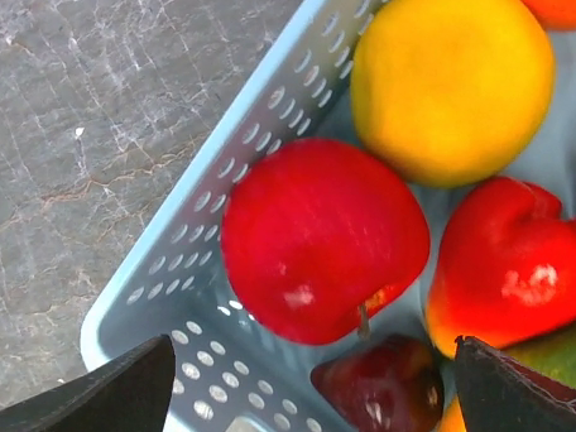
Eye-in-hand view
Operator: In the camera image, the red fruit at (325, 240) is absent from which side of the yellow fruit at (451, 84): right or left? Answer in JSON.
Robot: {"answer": "right"}
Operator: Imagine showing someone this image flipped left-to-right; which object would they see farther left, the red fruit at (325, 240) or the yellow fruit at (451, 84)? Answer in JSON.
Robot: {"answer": "the yellow fruit"}
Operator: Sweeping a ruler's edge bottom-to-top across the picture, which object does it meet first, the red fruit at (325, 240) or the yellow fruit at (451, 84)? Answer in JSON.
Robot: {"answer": "the red fruit"}
